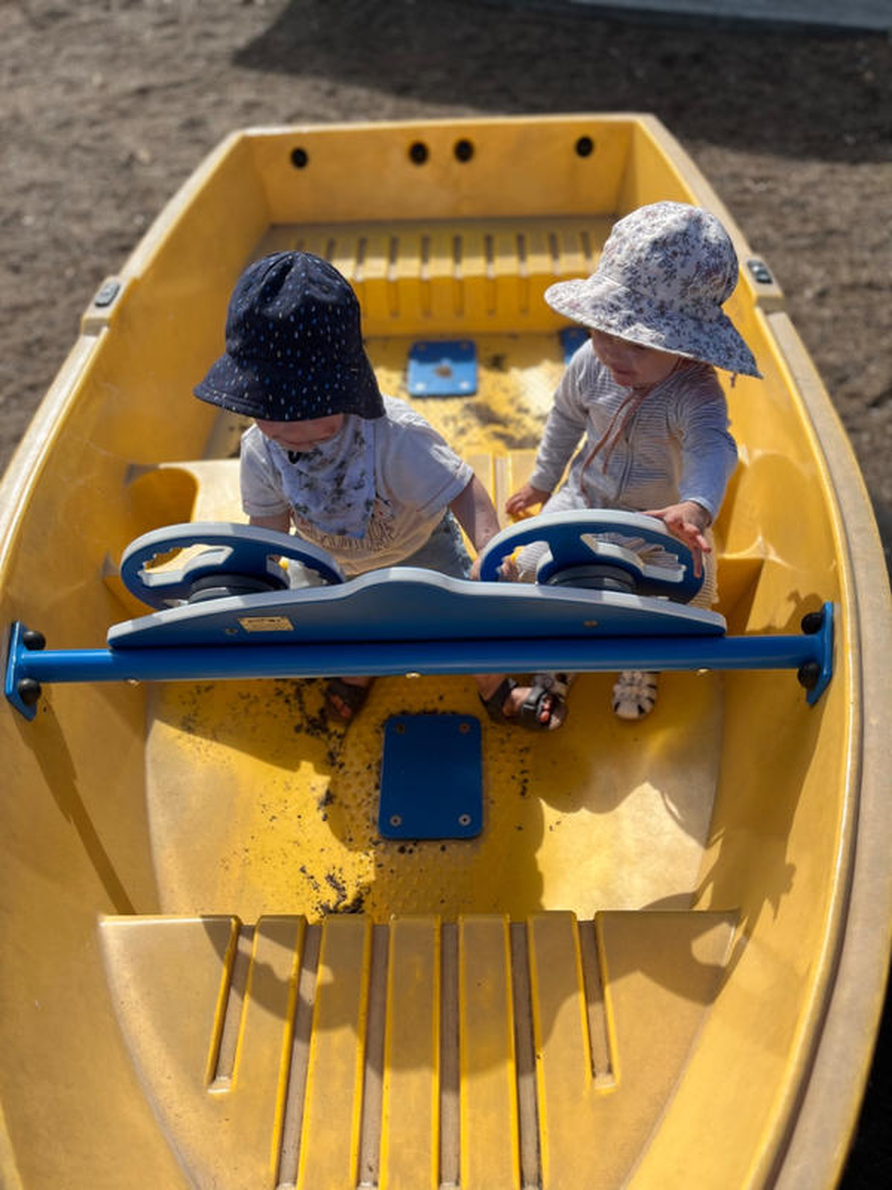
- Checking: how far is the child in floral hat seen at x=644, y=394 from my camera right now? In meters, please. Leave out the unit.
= 1.575
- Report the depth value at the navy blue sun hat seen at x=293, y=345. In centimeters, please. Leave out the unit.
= 131.5
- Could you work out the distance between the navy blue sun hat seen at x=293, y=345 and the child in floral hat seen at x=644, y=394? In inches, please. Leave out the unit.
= 20.0
